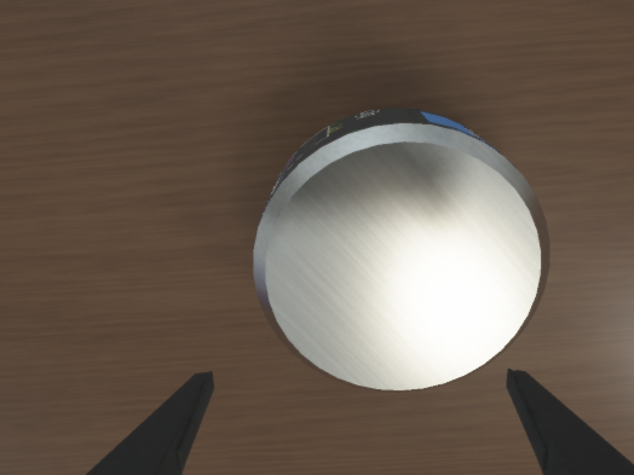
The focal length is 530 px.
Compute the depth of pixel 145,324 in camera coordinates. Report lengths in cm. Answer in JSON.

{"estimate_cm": 20}

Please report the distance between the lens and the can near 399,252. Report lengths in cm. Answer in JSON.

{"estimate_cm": 15}

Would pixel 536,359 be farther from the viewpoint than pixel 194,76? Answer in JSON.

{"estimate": true}

